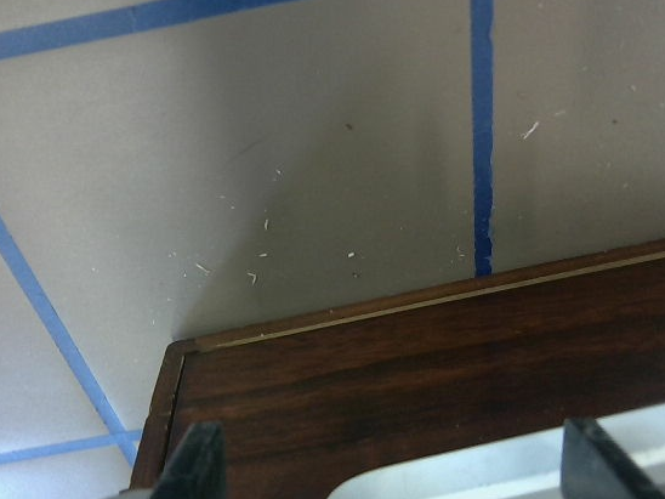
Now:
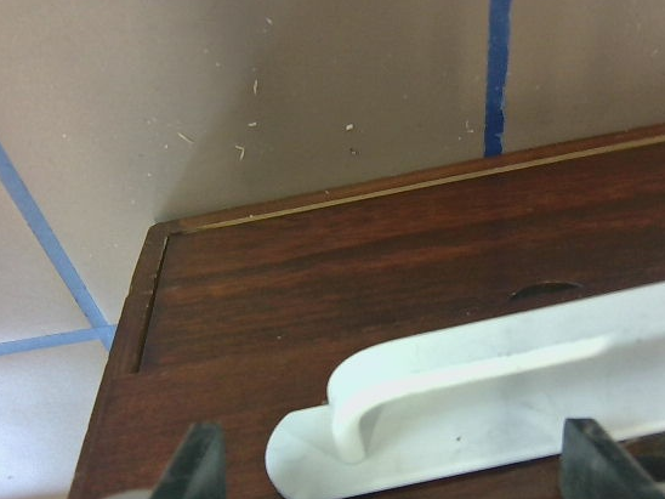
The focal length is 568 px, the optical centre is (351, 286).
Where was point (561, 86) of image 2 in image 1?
[542, 216]
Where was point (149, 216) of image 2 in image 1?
[168, 335]
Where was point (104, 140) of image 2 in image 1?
[130, 271]
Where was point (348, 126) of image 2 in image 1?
[350, 254]
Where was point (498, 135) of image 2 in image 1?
[487, 258]
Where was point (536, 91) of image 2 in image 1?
[520, 221]
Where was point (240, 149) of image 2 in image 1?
[252, 276]
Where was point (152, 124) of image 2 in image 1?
[173, 257]
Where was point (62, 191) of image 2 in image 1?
[89, 314]
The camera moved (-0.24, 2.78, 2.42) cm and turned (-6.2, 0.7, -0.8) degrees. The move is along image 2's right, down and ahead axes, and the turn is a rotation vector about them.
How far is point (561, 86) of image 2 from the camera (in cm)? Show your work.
Match in image 1: (542, 216)
Lens distortion: small
With the camera's turn undone = (542, 216) rotated by (6.2, -0.7, 0.8) degrees = (539, 156)
Parallax in y = 156 - 86 = 70 px
Pixels from centre = 156 - 286 = -130 px
Depth = (focal length * move down - pixels from centre * move ahead) / parallax = (568 * 2.78 - (-130) * 2.42) / 70 = (1579.04 - (-314.6)) / 70 = 1893.64 / 70 = 27.1 cm
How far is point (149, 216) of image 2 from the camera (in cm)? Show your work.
Match in image 1: (168, 335)
Lens distortion: small
With the camera's turn undone = (168, 335) rotated by (6.2, -0.7, 0.8) degrees = (161, 271)
Parallax in y = 271 - 216 = 55 px
Pixels from centre = 271 - 286 = -15 px
Depth = (focal length * move down - pixels from centre * move ahead) / parallax = (568 * 2.78 - (-15) * 2.42) / 55 = (1579.04 - (-36.3)) / 55 = 1615.34 / 55 = 29.4 cm
